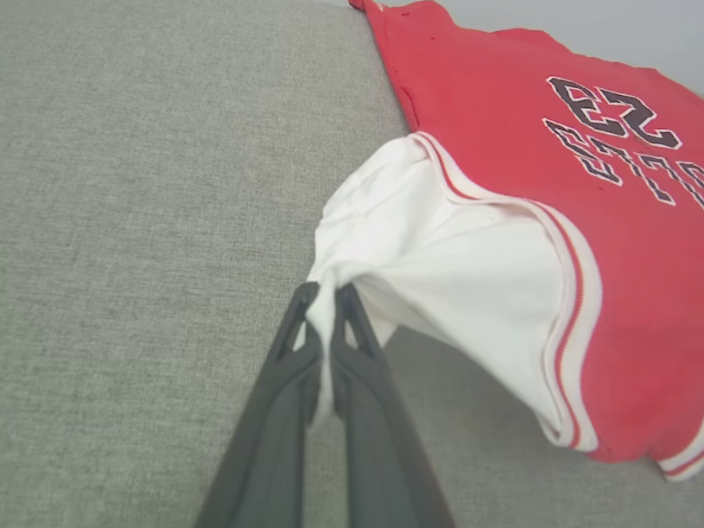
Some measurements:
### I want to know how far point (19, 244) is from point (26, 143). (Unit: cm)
~6.1 cm

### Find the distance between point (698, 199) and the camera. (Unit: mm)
Roughly 264 mm from the viewpoint.

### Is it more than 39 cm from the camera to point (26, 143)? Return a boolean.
false

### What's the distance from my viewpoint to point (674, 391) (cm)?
The depth is 17.4 cm.

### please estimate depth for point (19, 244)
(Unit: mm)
Somewhere near 162 mm.

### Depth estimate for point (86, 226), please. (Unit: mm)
172 mm or so.

